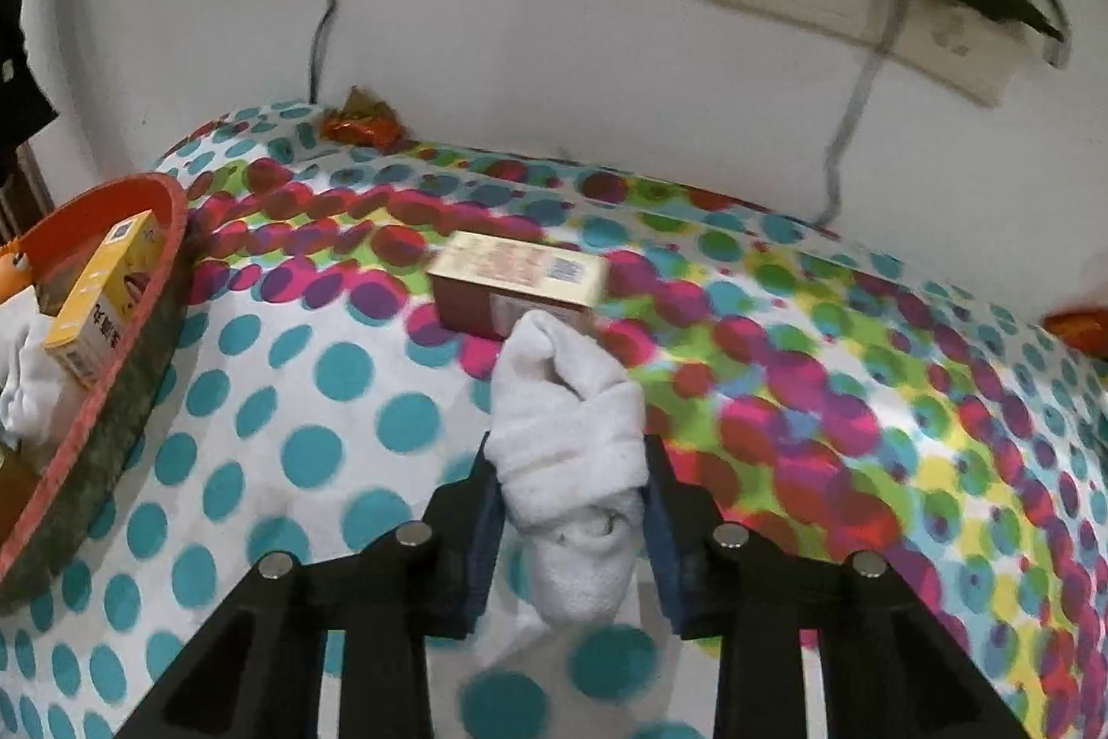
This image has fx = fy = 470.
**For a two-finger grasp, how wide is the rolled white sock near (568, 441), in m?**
0.032

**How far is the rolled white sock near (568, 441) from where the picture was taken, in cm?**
9.7

